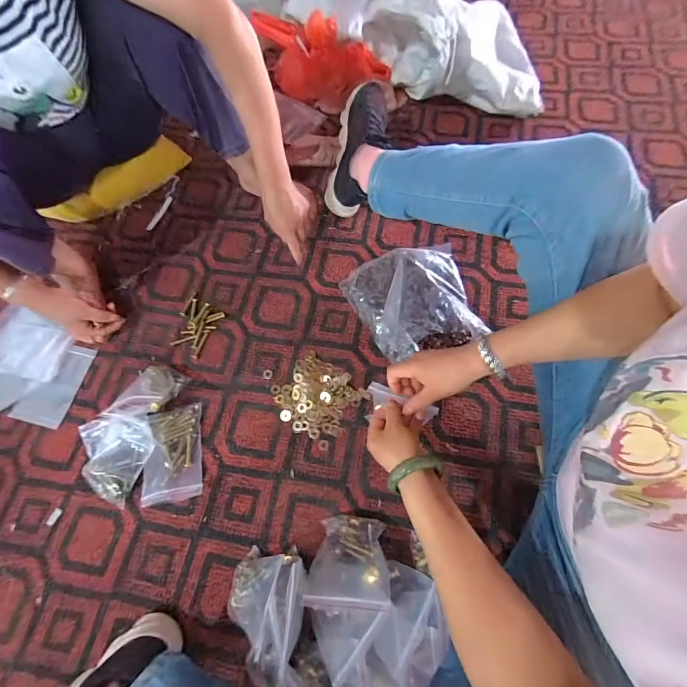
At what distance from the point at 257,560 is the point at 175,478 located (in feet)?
0.593

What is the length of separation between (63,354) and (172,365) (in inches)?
8.65

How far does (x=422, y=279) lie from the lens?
568mm

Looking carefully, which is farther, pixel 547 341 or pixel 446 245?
pixel 446 245

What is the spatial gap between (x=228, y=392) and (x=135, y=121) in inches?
21.41

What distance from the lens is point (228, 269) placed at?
69.1 centimetres

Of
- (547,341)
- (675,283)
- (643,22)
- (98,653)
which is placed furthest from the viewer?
(643,22)

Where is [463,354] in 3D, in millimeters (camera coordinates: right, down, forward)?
(150, 14, 421)

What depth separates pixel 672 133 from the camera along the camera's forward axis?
2.491ft

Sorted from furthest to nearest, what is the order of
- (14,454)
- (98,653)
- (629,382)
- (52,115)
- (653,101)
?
(653,101)
(14,454)
(52,115)
(98,653)
(629,382)

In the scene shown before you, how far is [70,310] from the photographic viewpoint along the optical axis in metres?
0.589

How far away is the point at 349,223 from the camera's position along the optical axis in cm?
71.5

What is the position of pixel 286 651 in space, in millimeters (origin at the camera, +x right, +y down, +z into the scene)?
(-64, 349, 380)

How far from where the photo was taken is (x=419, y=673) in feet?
1.305

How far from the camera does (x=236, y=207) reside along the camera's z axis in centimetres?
75.2

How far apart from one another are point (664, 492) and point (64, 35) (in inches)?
30.17

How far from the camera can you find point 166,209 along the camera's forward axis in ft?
2.456

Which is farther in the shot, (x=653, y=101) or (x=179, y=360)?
(x=653, y=101)

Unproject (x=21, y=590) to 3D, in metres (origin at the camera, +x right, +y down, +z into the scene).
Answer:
(-0.483, 0.371, 0.504)

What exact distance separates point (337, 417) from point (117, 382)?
0.411 m

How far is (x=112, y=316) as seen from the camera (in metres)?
0.620

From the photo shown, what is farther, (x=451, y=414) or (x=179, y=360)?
(x=179, y=360)

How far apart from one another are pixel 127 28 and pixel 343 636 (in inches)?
32.14
